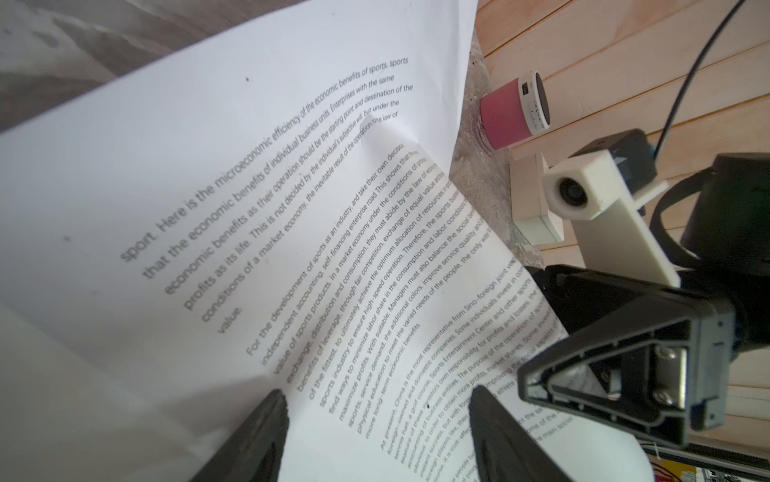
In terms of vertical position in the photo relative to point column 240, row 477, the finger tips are further up.
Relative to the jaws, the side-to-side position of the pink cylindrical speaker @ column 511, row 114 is 15.1 cm to the right.
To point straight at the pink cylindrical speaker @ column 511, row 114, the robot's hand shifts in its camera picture up.
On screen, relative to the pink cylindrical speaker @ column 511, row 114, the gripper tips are lower.
